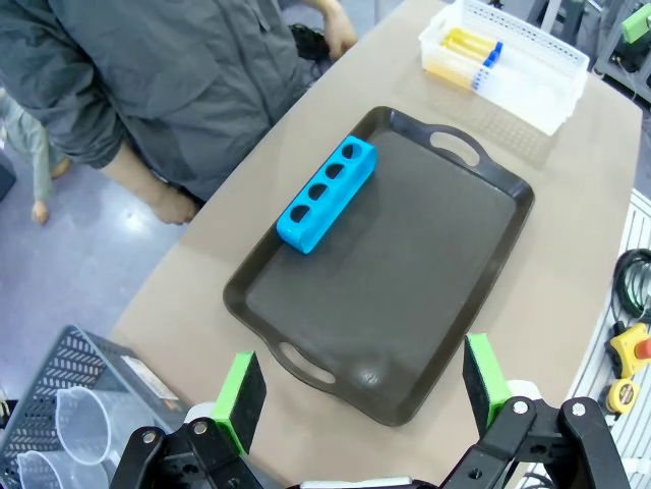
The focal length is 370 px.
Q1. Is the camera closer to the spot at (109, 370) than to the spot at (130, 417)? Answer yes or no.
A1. No

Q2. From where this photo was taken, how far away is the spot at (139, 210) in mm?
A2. ~1657 millimeters

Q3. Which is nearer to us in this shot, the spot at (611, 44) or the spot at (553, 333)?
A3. The spot at (553, 333)

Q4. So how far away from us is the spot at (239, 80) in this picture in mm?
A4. ~516 millimeters

